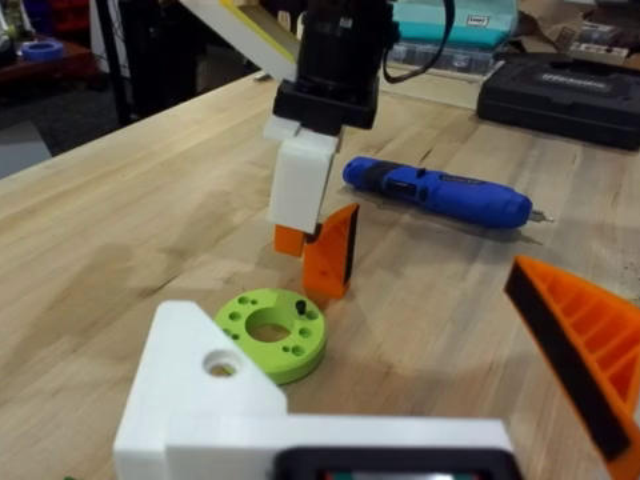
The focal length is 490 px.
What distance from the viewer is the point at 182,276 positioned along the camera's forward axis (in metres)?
0.44

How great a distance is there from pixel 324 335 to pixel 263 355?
0.05 metres

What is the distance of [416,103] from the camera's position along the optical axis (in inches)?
33.72

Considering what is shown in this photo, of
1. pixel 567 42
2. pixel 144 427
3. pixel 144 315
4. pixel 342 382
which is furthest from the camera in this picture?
pixel 567 42

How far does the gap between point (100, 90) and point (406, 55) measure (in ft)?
8.80

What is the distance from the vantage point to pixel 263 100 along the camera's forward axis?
83.7 cm

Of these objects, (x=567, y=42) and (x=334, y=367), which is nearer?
(x=334, y=367)

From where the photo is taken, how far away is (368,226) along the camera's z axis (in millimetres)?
529

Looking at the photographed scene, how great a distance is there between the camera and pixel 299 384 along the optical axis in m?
0.35

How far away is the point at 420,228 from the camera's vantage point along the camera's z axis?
1.737 ft

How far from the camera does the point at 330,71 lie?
306 mm

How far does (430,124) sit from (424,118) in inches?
1.04

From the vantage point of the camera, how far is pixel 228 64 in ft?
7.99

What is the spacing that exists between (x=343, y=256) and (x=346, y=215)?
1.49 inches

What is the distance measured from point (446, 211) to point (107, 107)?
9.379ft

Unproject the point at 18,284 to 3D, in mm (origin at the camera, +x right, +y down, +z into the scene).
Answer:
(-275, 41, 422)

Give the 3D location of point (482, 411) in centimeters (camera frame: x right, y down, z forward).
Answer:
(11.1, 11.8, 34.4)

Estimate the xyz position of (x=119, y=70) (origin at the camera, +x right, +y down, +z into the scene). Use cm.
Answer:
(-91.0, -77.1, 214.6)

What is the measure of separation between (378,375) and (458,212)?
0.771 ft

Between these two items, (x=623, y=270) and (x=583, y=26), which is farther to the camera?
(x=583, y=26)

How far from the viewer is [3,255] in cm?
45.6

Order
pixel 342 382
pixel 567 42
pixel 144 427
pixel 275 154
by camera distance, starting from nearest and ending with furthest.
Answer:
pixel 144 427 → pixel 342 382 → pixel 275 154 → pixel 567 42
